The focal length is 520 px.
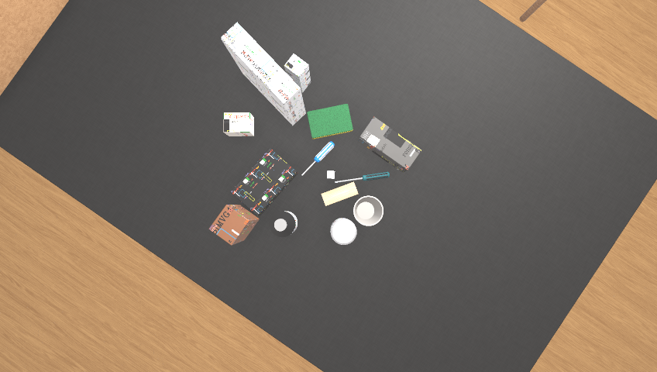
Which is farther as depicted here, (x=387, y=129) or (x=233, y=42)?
(x=387, y=129)

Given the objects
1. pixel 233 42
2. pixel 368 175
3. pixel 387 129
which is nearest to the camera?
pixel 233 42

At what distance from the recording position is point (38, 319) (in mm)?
2292

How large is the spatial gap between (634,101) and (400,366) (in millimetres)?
1733

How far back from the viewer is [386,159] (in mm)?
1385

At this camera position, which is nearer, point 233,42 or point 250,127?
point 233,42

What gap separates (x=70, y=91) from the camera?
1.442 meters

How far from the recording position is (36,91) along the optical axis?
1442mm

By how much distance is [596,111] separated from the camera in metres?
1.443

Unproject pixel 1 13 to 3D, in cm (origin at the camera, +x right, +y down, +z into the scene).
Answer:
(-79.8, -42.1, 126.9)

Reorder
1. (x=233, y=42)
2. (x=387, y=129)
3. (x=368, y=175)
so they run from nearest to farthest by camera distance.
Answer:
(x=233, y=42) → (x=387, y=129) → (x=368, y=175)

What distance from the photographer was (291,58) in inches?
49.95

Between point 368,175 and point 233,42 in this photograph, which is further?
point 368,175

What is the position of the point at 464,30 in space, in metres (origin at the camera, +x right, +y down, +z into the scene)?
(0.380, -0.434, 1.452)

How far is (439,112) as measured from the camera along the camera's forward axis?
1.442 m

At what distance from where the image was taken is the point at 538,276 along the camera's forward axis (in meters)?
1.424

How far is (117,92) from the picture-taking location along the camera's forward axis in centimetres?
144.2

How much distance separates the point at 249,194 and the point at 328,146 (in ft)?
0.822

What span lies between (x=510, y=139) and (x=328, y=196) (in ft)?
1.738

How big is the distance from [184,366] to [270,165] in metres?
1.337

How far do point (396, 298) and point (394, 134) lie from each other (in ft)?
1.475

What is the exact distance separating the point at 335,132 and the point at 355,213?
235 millimetres

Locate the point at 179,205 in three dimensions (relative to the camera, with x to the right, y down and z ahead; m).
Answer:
(-0.411, 0.054, 1.429)
